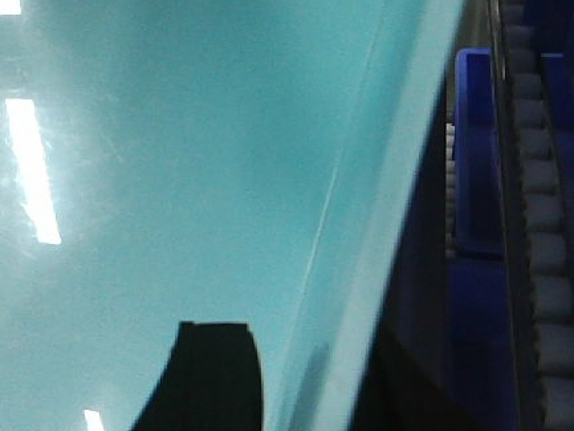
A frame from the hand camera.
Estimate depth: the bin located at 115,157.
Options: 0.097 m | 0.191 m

0.191 m

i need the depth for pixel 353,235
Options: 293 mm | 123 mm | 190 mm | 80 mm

123 mm

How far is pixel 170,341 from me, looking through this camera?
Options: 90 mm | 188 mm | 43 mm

188 mm

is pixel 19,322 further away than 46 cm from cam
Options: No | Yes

No

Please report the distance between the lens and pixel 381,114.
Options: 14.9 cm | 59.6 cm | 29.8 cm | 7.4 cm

14.9 cm

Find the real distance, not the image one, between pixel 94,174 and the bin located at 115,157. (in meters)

0.008 m

